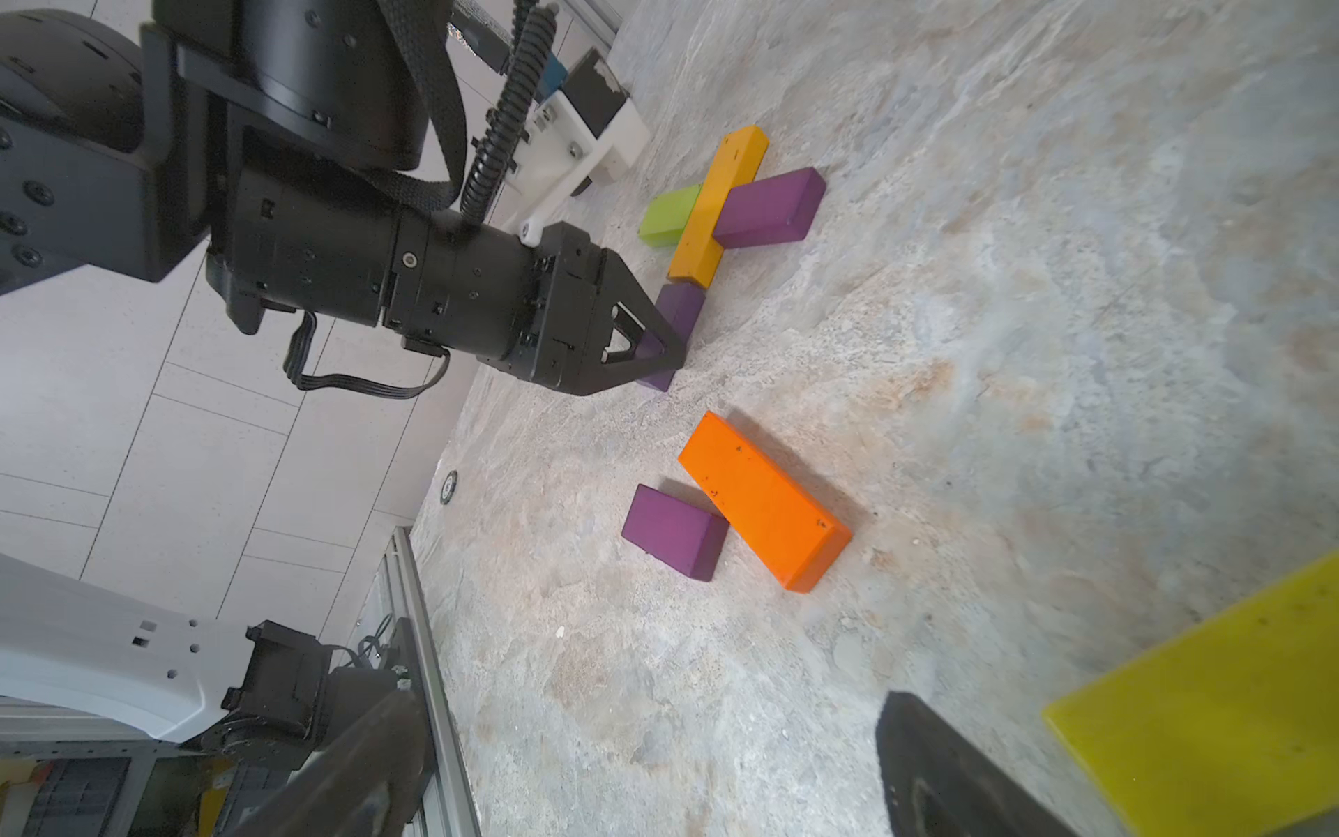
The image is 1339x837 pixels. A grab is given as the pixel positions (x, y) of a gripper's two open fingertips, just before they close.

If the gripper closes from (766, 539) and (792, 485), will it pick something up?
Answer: No

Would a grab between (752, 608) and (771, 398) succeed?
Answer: Yes

